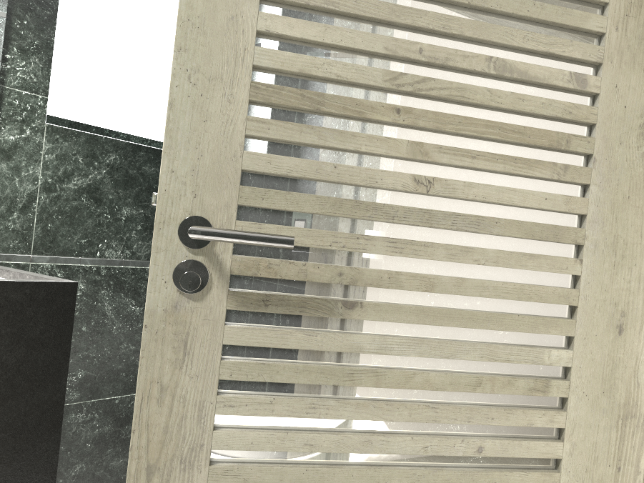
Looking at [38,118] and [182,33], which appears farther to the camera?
[38,118]

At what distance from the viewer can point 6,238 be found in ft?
7.44

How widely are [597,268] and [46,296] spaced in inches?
54.5

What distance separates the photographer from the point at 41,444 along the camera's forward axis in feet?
5.77

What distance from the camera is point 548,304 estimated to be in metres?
1.29

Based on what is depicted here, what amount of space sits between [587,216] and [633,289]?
0.64ft

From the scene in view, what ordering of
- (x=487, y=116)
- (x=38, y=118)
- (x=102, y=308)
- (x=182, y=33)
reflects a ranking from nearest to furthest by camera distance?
(x=182, y=33) < (x=487, y=116) < (x=38, y=118) < (x=102, y=308)

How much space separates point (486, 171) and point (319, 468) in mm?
683

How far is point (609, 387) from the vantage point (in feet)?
4.23

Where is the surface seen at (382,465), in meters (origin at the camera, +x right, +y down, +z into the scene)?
(0.12, 0.45, 1.25)

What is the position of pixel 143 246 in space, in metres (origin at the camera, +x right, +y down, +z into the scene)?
(-0.72, 0.02, 2.67)

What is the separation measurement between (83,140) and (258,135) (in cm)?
146

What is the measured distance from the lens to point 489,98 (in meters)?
1.25

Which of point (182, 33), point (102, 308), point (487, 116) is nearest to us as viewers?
point (182, 33)

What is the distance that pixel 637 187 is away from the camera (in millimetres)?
1291

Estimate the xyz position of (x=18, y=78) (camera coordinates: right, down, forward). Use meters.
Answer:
(-1.01, -0.55, 2.26)

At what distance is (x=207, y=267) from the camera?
3.91 feet

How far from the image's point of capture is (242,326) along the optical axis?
1.21 m

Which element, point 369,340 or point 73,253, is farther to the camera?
point 73,253

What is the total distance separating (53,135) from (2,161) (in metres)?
0.20

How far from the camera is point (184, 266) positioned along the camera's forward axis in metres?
1.18

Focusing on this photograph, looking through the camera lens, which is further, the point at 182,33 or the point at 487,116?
the point at 487,116

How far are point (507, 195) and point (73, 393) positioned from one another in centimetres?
192
